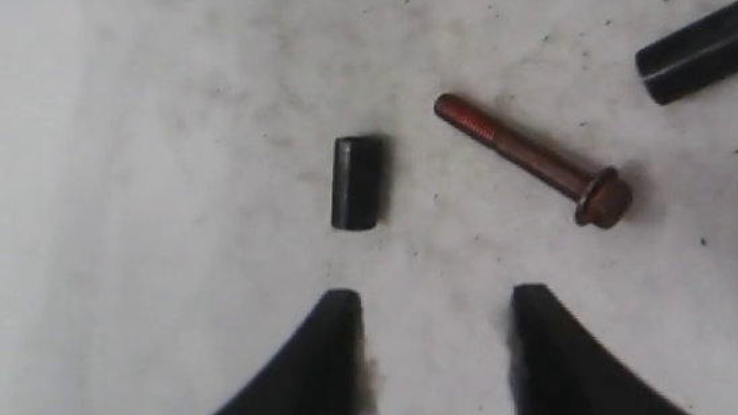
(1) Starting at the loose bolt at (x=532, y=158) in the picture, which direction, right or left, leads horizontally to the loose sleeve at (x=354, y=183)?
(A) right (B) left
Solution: B
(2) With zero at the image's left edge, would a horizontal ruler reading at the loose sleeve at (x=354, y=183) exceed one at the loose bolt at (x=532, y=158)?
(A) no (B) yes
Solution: A
